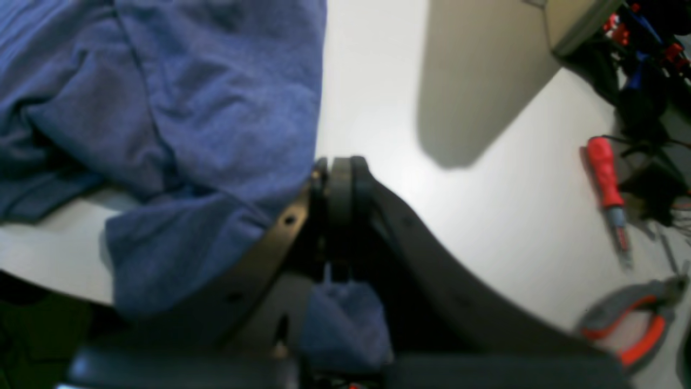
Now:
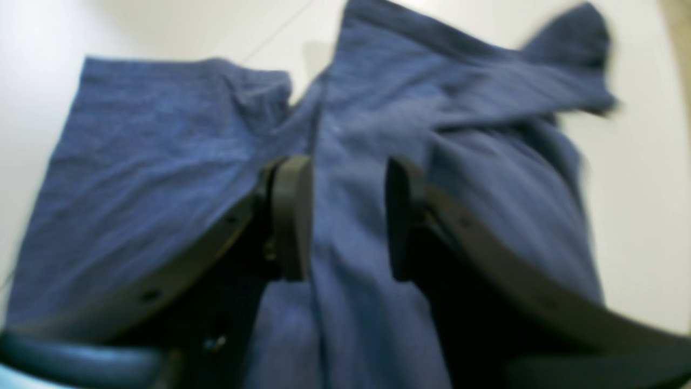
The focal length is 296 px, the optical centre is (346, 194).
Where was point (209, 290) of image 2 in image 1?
on the gripper
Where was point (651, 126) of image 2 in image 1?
out of view
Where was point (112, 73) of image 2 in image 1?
out of view
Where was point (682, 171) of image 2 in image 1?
out of view
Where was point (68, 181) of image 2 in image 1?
out of view
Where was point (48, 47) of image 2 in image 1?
out of view
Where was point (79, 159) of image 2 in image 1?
out of view
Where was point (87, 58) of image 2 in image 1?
out of view
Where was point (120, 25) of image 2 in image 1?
out of view
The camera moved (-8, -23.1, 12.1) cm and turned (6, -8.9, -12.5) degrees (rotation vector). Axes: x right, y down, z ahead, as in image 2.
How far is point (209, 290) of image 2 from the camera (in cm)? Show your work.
Match in image 1: it moves with the camera, so can't triangulate
Depth ≈ 6.5 cm
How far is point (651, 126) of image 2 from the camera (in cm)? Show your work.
Match in image 1: out of view, so can't triangulate
Depth ≈ 30.2 cm
